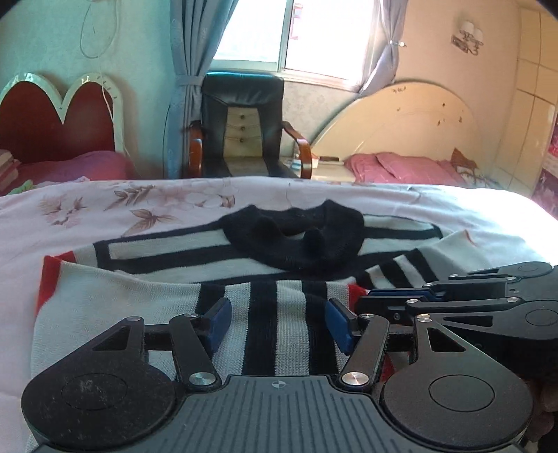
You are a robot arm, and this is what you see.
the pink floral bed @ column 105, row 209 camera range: 26 centimetres.
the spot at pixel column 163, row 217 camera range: 26 centimetres.
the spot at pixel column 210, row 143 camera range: 127 centimetres.
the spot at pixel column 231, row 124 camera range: 127 centimetres.
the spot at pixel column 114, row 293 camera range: 15 centimetres.
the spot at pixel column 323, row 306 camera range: 17 centimetres.
